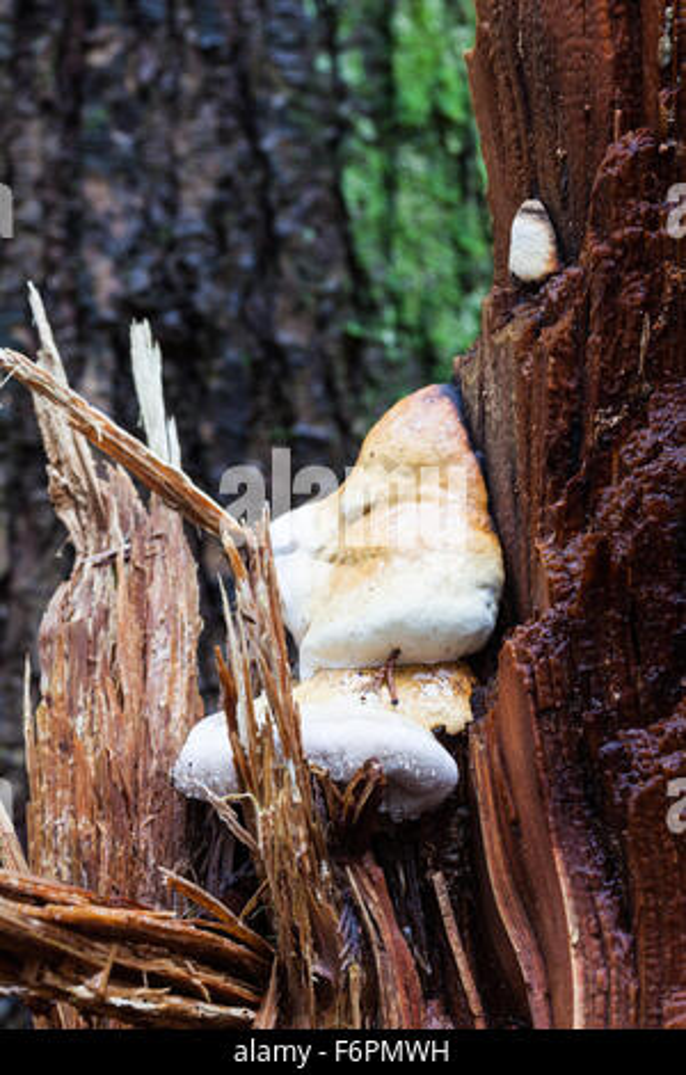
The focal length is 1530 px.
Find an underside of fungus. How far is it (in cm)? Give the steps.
Location: (355, 735)
Edge pixels: (179, 758), (469, 719)
Span in pixels = √((469 - 179)² + (758 - 719)²) = 293 px
Physical span ≈ 10.5 cm
Depth = focal length · physical span / span in pixels = 1530 · 10.5 / 293 = 54.8 cm
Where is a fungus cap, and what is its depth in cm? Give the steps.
Location: (394, 550)
Edge pixels: (344, 666), (453, 392)
Span in pixels = √((453 - 344)² + (666 - 392)²) = 295 px
Physical span ≈ 11.6 cm
Depth = focal length · physical span / span in pixels = 1530 · 11.6 / 295 = 60.2 cm
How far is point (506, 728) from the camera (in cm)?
54.6
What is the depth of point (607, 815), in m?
0.526
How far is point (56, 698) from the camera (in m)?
0.611
